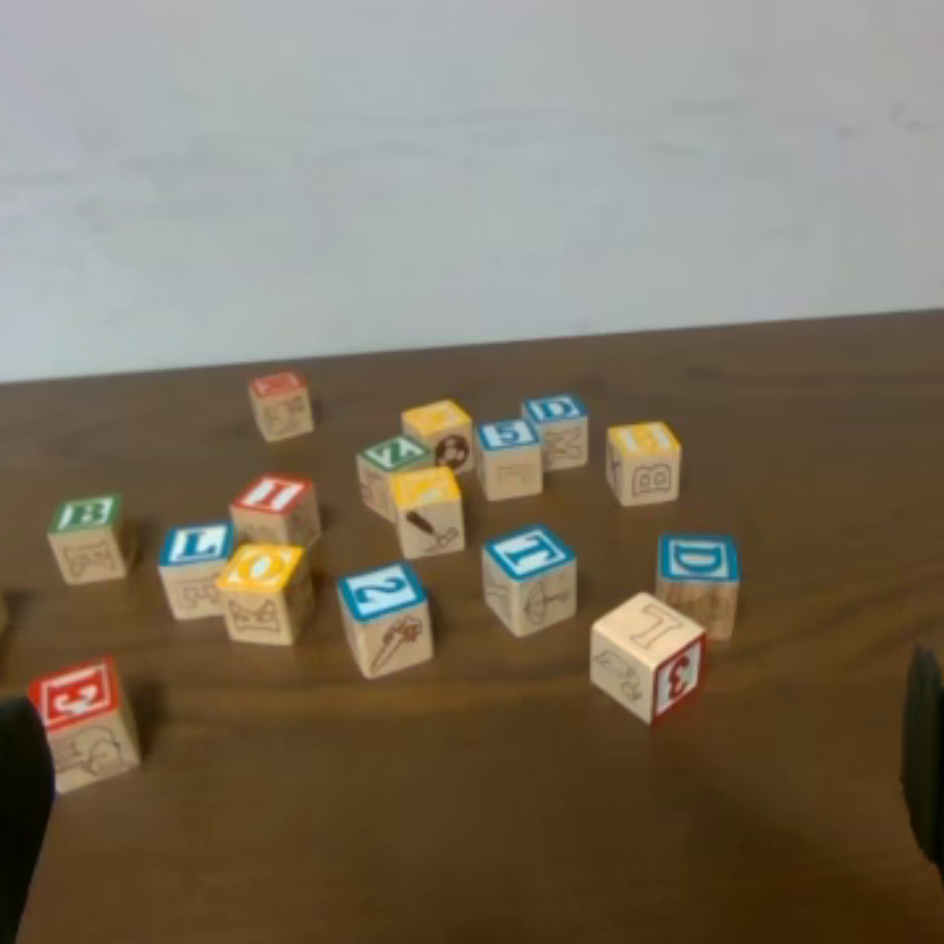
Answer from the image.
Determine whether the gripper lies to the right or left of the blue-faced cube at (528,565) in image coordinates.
left
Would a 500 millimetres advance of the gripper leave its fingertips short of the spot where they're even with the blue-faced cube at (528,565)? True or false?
false
